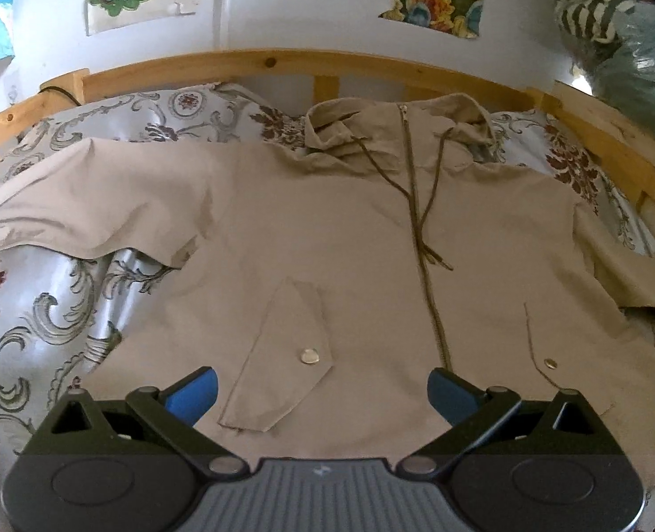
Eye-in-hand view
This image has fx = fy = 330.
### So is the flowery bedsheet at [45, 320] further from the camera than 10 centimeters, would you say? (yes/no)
yes

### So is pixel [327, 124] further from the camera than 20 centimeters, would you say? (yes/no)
yes

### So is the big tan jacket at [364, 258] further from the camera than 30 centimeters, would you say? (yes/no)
yes

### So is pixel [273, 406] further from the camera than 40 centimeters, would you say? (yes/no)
no

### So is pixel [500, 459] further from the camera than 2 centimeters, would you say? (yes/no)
yes

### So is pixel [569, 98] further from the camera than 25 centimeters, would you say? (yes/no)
yes

